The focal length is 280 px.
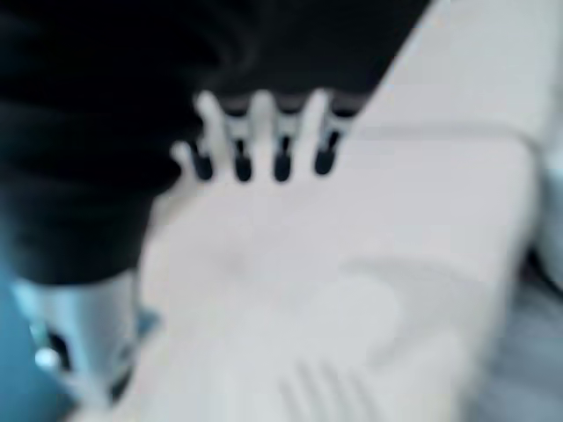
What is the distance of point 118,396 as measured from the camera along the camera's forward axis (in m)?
0.109

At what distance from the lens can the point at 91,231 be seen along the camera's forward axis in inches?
2.41

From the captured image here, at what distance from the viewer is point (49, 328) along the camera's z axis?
0.261ft

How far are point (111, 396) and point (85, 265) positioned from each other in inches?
2.67

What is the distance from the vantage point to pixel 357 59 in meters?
0.072

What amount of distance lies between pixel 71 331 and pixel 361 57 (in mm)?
109

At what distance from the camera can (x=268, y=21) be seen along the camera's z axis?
58mm

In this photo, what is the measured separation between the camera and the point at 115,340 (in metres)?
0.089

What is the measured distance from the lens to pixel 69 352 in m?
0.086

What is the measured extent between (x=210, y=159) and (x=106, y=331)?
0.338ft

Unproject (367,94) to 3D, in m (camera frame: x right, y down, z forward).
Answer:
(0.030, -0.040, 0.085)

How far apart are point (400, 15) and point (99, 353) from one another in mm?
125

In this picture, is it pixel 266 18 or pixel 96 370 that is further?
pixel 96 370

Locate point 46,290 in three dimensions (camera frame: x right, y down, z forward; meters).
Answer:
(-0.058, 0.017, 0.072)

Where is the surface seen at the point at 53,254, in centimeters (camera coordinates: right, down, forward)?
(-4.8, 0.7, 6.2)

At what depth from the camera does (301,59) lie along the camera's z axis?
6.9 centimetres

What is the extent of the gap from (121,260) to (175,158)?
33 mm

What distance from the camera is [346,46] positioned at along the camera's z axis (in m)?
0.067

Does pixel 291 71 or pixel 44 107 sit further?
pixel 291 71

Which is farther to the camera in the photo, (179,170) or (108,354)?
(108,354)
